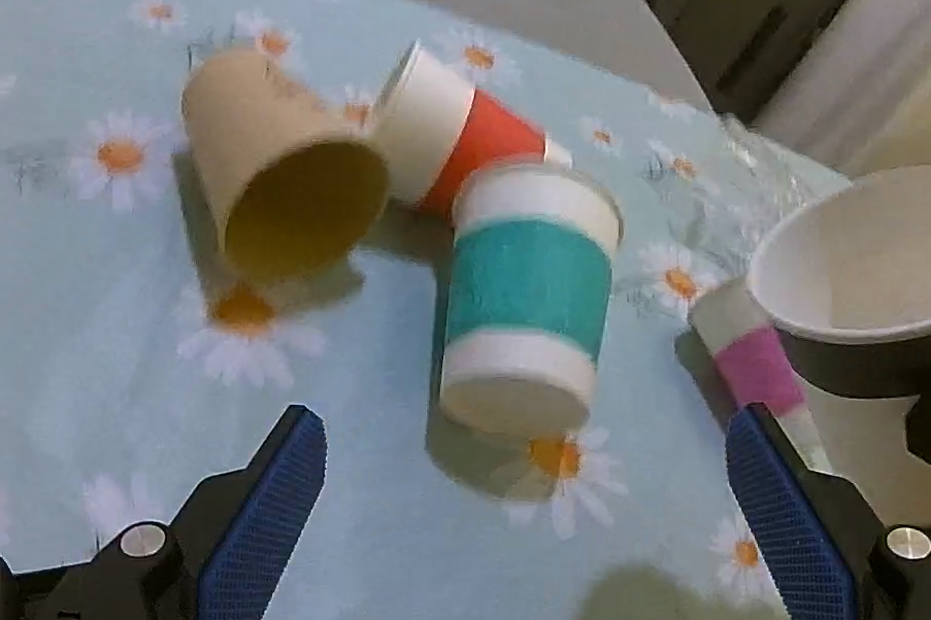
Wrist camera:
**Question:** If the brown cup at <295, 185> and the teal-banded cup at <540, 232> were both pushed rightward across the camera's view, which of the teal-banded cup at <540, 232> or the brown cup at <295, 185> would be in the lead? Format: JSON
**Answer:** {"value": "the teal-banded cup"}

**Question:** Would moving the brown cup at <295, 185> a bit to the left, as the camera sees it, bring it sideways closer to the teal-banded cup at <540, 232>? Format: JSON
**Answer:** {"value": "no"}

